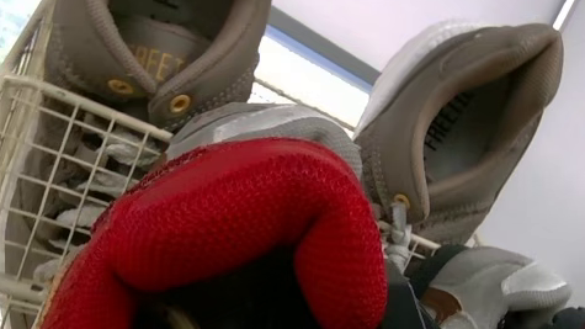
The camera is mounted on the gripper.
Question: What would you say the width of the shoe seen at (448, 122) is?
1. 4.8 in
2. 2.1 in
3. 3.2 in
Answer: 3

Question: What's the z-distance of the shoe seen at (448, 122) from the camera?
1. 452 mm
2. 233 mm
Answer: 2

